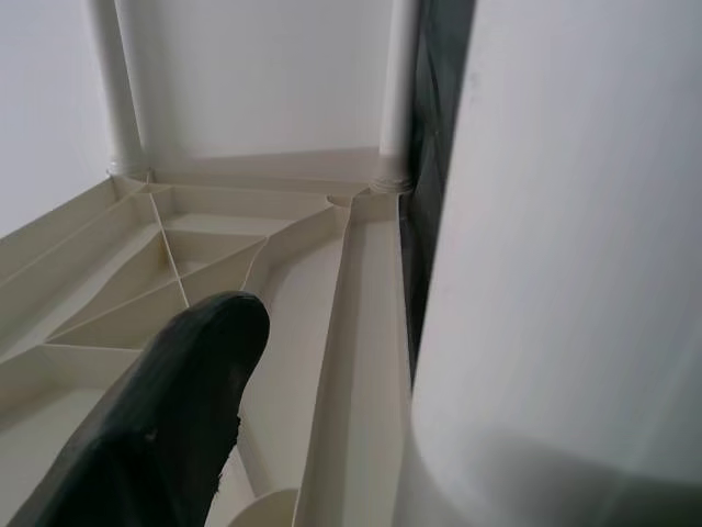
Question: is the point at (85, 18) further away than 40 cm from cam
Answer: yes

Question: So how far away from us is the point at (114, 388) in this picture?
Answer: 6.8 cm from the camera.

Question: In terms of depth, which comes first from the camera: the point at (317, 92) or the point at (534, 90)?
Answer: It's the point at (534, 90).

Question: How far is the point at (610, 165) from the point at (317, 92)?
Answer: It's about 48.8 cm.

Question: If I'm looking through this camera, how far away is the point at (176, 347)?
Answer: It's about 7.1 cm away.

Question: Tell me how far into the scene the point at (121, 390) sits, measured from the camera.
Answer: The camera is 6.6 cm from the point at (121, 390).

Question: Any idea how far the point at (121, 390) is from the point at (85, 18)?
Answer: It comes to 56.1 cm.

